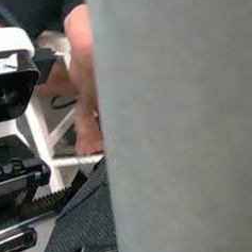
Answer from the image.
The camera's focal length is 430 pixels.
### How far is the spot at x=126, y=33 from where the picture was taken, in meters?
0.050

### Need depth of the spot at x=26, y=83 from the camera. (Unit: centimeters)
22.4

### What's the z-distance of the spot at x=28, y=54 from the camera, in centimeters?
22.4

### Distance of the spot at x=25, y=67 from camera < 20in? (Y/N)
Y

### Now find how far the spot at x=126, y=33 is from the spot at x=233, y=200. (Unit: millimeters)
23

